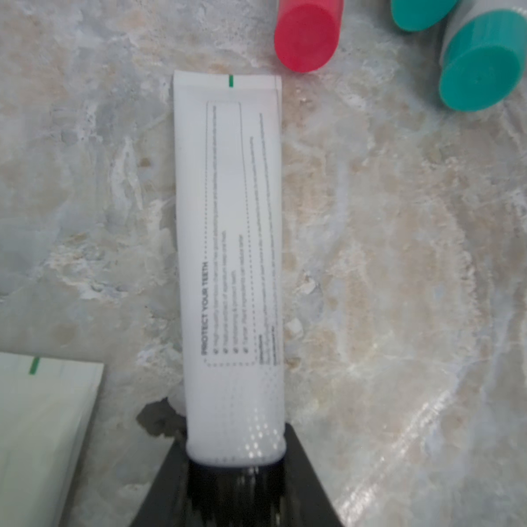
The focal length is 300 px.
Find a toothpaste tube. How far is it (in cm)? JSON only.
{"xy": [229, 254], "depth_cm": 10.0}
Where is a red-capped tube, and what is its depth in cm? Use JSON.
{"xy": [307, 34], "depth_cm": 12.0}
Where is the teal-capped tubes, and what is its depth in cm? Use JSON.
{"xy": [481, 64], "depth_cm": 11.6}
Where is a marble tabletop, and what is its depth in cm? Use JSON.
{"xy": [4, 182], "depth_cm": 12.1}
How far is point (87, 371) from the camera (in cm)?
10.2
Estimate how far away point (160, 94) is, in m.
0.132
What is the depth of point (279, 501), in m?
0.073
